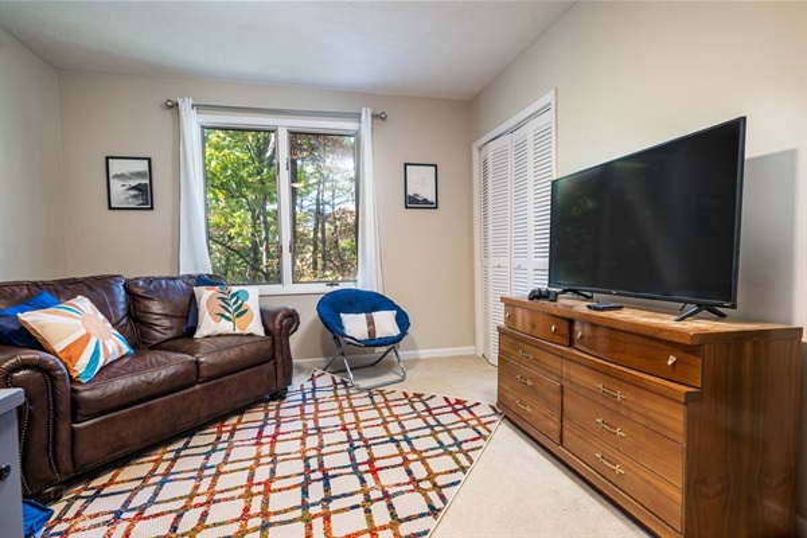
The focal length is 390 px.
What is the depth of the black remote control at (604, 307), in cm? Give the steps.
Edge pixels: (586, 306), (623, 308)
Actual size parallel to the image plane ≈ 16.5 cm
Apparent size = √((623 − 586)² + (308 − 306)²) = 37 px
Depth = focal length × actual size / apparent size = 390 × 16.5 / 37 = 173.9 cm
